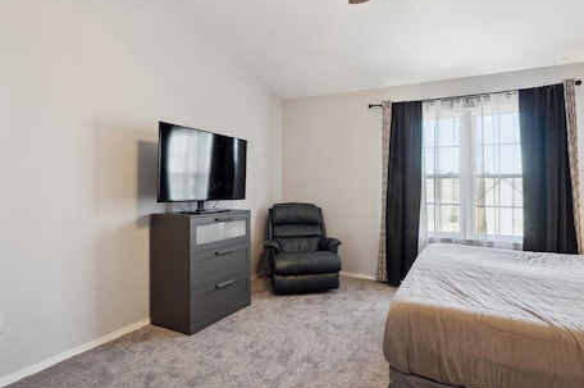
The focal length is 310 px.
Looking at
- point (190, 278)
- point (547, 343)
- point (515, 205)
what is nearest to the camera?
point (547, 343)

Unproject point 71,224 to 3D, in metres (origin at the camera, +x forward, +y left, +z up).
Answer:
(2.35, 1.59, -0.22)

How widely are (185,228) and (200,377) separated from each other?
1103 mm

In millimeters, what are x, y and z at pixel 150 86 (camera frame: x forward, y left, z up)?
(2851, 1267, 979)

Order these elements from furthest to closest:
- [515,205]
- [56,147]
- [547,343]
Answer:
1. [515,205]
2. [56,147]
3. [547,343]

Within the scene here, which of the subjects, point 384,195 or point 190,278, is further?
point 384,195

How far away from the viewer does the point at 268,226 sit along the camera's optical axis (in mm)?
4384

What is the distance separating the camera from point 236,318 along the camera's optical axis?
9.72ft

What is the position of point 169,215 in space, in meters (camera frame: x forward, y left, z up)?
(2.74, 1.04, -0.18)

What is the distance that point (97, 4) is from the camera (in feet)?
8.08

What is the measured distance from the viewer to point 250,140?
162 inches

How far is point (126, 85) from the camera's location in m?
2.66

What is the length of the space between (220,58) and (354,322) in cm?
315

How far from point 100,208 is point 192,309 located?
3.58ft

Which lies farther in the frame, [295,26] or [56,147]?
[295,26]

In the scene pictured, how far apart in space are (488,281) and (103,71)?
312cm

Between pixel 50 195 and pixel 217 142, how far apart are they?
54.2 inches

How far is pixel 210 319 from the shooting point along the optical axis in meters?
2.81

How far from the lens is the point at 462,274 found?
193 centimetres

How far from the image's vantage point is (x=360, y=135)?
4184 millimetres

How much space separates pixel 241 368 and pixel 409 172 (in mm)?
2838

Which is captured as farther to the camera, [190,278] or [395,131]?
[395,131]

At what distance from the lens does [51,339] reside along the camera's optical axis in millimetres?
2251
